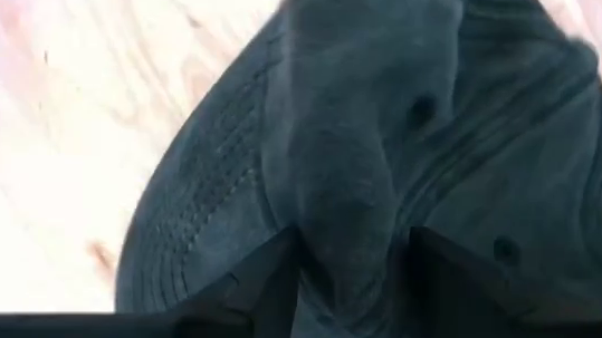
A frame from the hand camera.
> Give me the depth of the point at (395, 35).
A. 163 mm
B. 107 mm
B. 107 mm
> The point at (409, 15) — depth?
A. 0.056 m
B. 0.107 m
B. 0.107 m
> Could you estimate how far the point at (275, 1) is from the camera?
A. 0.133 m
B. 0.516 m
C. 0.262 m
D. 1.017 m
A. 0.133 m
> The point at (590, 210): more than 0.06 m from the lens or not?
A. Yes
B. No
A. Yes
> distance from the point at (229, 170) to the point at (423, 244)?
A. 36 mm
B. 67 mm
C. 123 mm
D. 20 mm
B. 67 mm
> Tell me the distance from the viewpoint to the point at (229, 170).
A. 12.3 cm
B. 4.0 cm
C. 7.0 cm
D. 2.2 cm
A. 12.3 cm
